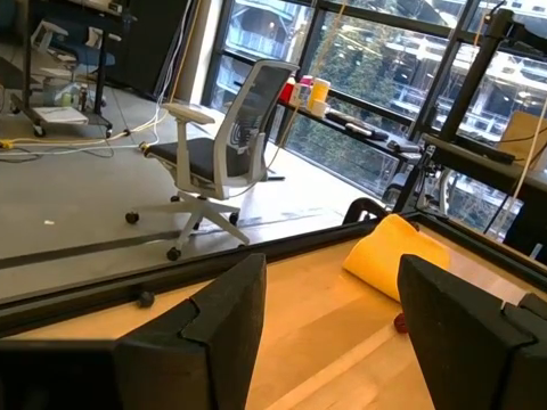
[INFO] the point at 248,160 camera depth (m): 1.933
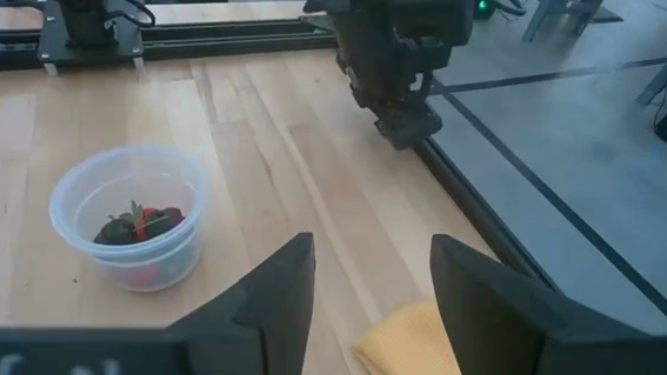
[INFO] the point at 214,254 camera depth (m): 0.353
